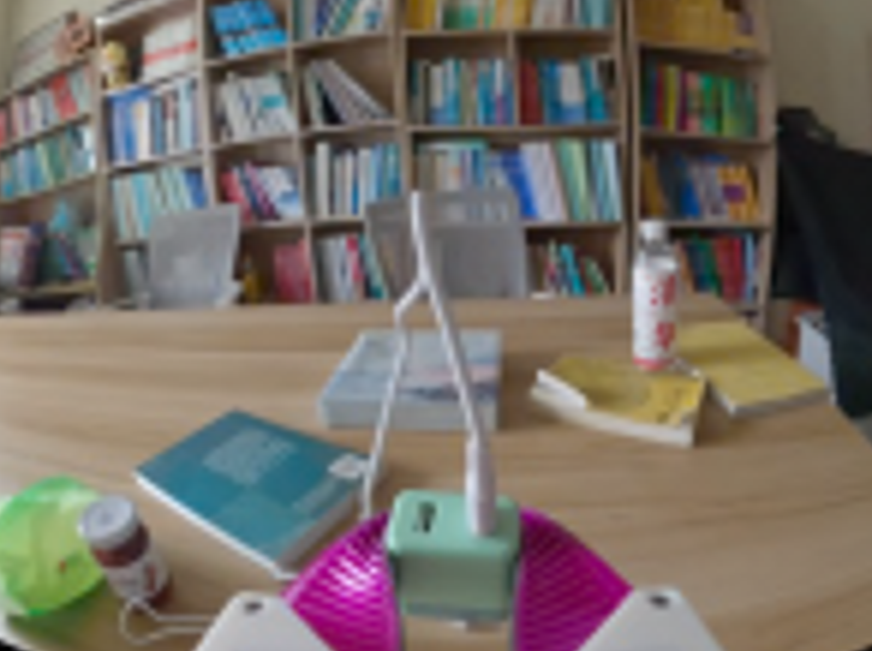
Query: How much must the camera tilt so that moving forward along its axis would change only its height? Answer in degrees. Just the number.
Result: 69
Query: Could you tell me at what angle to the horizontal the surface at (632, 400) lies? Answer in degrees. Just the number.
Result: 1
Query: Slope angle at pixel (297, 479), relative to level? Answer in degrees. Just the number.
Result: 1
